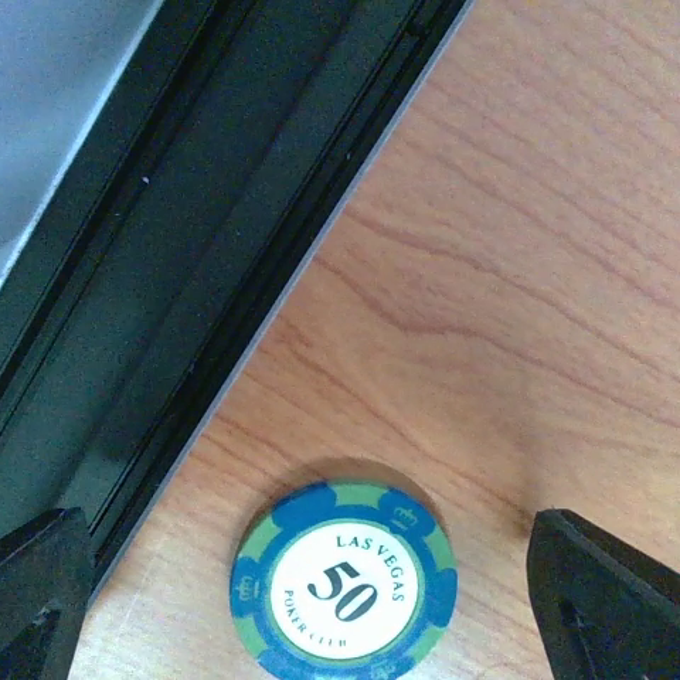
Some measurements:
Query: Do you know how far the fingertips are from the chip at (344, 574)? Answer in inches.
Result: 0.3
